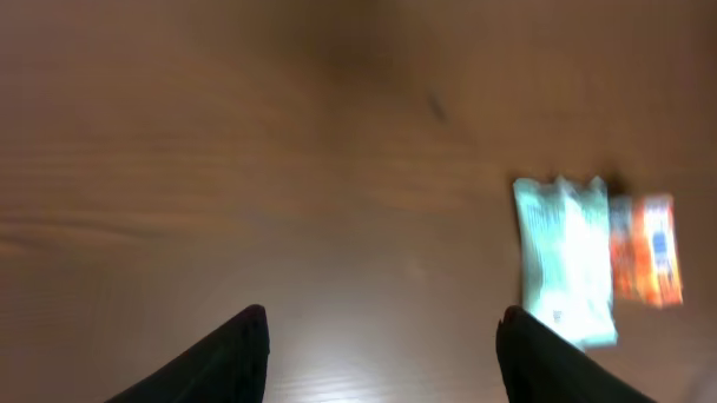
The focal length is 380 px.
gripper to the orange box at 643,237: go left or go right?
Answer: My answer: right.
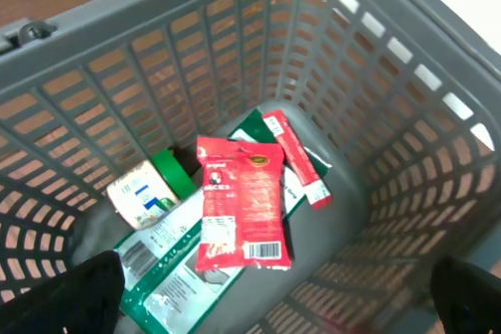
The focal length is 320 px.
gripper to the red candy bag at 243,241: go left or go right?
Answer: My answer: left.
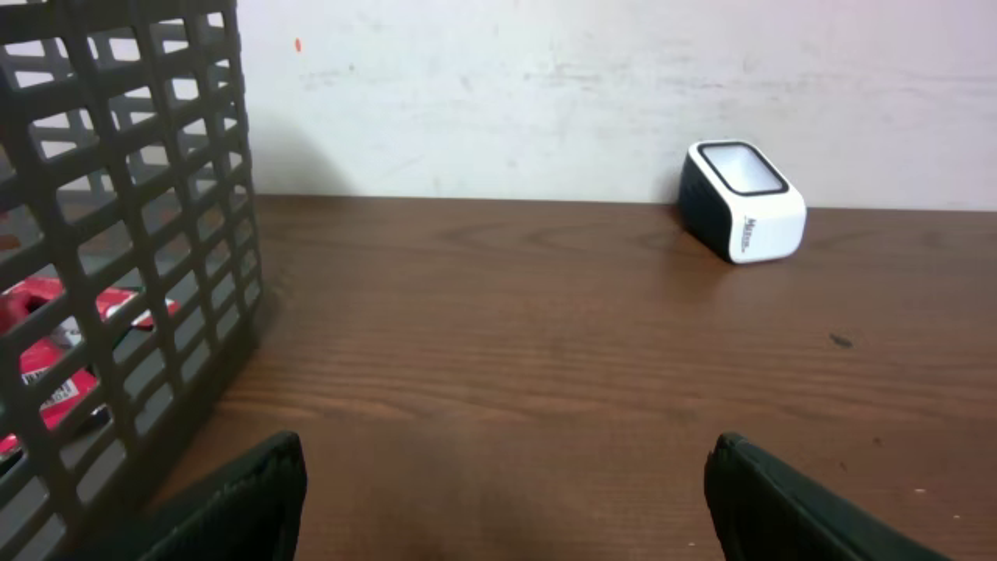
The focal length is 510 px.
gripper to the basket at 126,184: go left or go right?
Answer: My answer: left.
